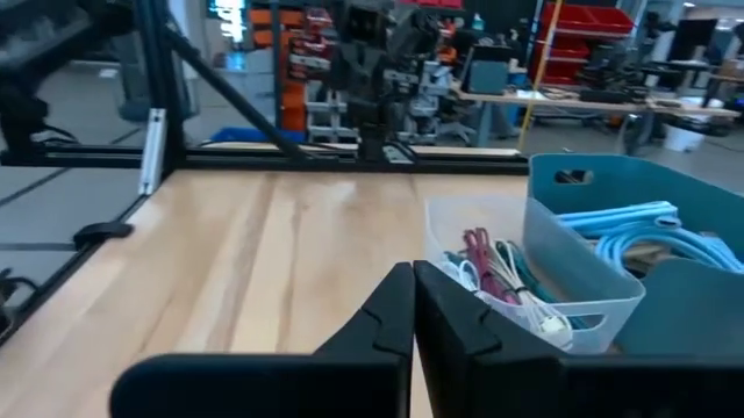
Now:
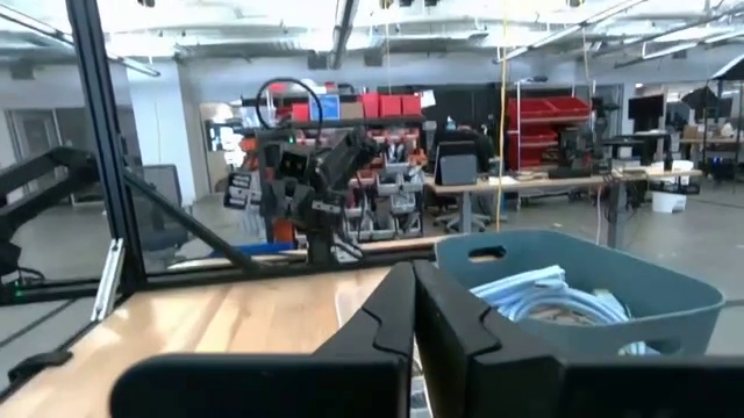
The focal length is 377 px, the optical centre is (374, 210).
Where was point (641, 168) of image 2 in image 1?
[676, 102]
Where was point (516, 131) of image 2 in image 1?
[545, 42]
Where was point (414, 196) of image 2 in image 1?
[437, 100]
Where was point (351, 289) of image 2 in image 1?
[408, 195]
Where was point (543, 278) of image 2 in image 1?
[658, 213]
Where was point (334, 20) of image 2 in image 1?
out of view
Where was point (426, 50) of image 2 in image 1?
out of view
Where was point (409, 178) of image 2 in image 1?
[435, 79]
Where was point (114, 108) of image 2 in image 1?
out of view
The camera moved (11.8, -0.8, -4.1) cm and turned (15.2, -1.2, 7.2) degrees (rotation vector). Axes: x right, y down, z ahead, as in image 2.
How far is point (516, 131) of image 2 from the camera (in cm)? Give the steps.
Same point in image 1: (545, 42)
Lens distortion: small
Corrected for the turn = (545, 42) rotated by (-15.2, 1.2, -7.2) degrees = (525, 132)
Shift in x = 525 - 516 = 9 px, too small to triangulate
Depth ≈ 394.6 cm
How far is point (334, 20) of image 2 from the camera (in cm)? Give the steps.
Same point in image 1: out of view, so can't triangulate
Depth ≈ 422.2 cm
